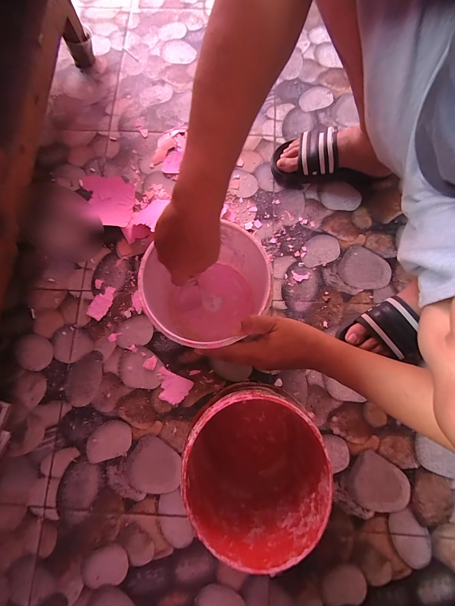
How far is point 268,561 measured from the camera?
27.9cm

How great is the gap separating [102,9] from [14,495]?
3.919ft

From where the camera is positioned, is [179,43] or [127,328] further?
[179,43]

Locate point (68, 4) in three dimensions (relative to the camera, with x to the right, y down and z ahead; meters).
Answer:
(-0.345, -0.647, 0.551)

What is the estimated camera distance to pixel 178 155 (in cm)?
58.9

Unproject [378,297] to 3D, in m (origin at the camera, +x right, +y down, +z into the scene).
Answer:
(0.309, -0.011, 0.520)

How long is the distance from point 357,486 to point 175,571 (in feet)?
1.127

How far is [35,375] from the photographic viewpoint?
504 millimetres

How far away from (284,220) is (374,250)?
201 millimetres

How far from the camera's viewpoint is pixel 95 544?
44.4cm

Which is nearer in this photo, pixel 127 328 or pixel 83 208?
pixel 127 328

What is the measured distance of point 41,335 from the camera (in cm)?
51.7

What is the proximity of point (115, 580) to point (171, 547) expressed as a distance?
106mm

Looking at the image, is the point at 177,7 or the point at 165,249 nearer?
the point at 165,249

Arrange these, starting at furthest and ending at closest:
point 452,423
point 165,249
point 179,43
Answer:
point 179,43, point 165,249, point 452,423

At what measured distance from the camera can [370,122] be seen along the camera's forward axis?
39.9 cm

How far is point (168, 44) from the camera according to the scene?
0.669m

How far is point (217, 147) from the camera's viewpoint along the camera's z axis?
9.39 inches

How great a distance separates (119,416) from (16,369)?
0.230 metres

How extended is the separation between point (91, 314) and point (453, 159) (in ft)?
1.922

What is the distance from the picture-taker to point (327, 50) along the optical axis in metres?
0.652

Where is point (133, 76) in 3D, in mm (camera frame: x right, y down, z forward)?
(-239, -582, 651)

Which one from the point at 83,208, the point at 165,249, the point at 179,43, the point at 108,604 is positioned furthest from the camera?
the point at 179,43
